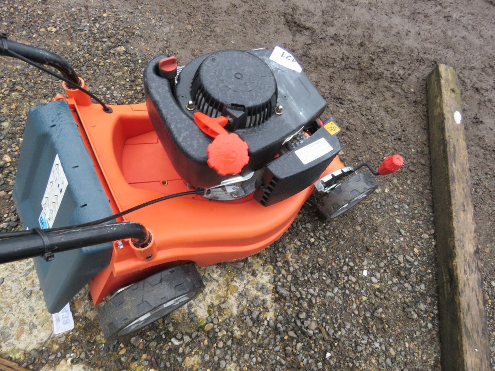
Of the two, the black engine cover at x=232, y=100 and the orange plastic housing at x=172, y=217, which one is farther back? -> orange plastic housing
Of the point at x=485, y=243 and the black plastic wheel at x=149, y=300, which one is farther from the camera? -> point at x=485, y=243
How far is it from the black plastic wheel at x=149, y=300 over to the orange plastic housing at x=172, y=217 in cm? -> 15.6
